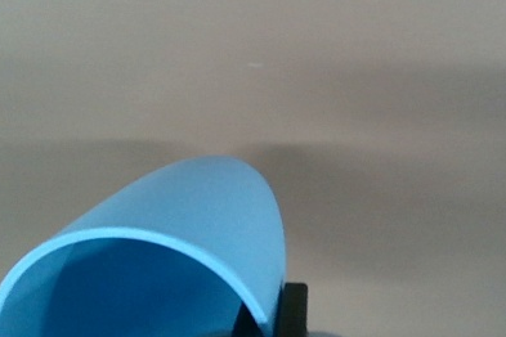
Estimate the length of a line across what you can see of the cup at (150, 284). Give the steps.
Real size ≈ 7.0 cm
Endpoints: (12, 268), (277, 299)
Size in pixels = sqrt((277 - 12)^2 + (299 - 268)^2) = 267 px
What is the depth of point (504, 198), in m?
0.298
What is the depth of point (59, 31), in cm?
26.1
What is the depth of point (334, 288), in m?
0.311
